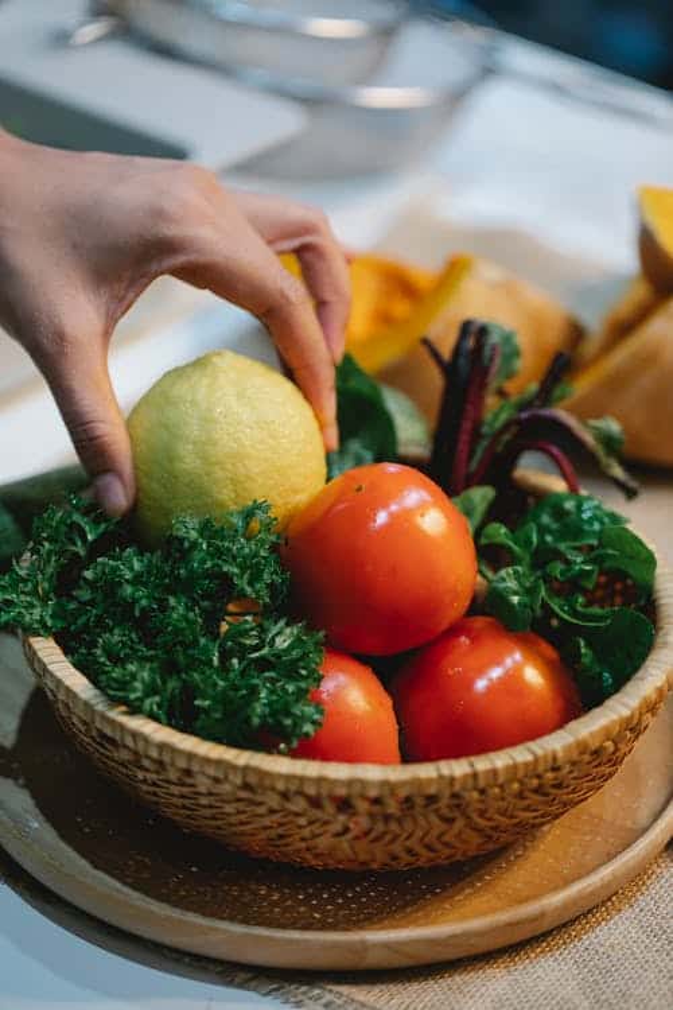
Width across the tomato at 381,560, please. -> 6.6 centimetres.
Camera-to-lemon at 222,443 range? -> 61.6 centimetres.
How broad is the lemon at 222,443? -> 6.8 centimetres.
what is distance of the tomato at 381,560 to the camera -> 59.7 centimetres.
